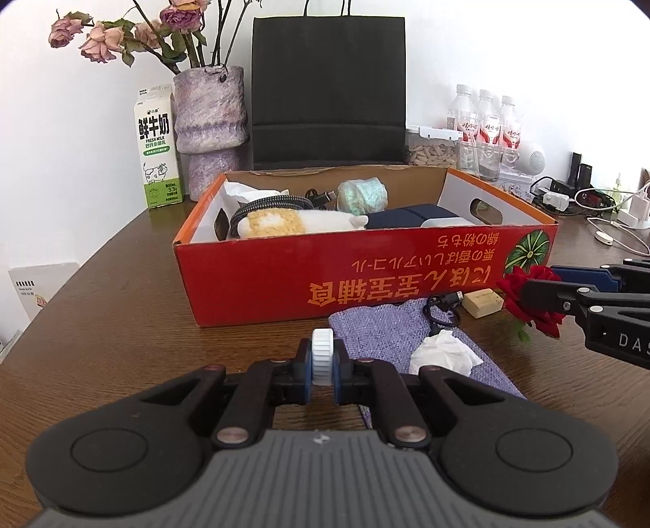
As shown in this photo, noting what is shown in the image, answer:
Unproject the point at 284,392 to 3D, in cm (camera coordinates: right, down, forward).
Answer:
(-1.2, 3.9, 9.2)

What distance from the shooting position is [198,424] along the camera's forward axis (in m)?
0.066

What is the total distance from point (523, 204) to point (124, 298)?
42.3 centimetres

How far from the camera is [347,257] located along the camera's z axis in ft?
0.661

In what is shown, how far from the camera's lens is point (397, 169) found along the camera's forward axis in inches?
15.94

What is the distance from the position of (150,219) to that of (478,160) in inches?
23.07

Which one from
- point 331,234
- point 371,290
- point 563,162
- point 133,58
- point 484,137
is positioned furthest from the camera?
point 563,162

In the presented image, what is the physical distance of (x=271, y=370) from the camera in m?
0.093

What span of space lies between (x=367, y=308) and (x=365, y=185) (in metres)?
0.194

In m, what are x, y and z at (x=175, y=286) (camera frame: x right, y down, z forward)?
(-0.143, 0.015, 0.272)

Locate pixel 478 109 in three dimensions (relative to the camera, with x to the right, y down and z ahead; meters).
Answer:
(0.328, -0.343, 0.511)

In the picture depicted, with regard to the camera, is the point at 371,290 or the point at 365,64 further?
the point at 365,64

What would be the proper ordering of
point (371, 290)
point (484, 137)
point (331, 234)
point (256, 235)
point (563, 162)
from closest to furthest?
1. point (331, 234)
2. point (371, 290)
3. point (256, 235)
4. point (484, 137)
5. point (563, 162)

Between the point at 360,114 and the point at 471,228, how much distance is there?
33.5cm

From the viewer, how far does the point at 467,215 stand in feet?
1.221

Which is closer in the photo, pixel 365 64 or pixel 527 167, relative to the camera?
pixel 365 64

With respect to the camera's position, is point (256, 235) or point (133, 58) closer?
point (256, 235)

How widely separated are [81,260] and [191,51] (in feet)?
2.101

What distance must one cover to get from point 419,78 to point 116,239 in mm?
635

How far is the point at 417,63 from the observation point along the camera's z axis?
49.3 centimetres

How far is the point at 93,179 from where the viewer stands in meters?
0.554

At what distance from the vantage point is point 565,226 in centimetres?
42.9

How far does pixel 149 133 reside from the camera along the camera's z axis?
1.445ft
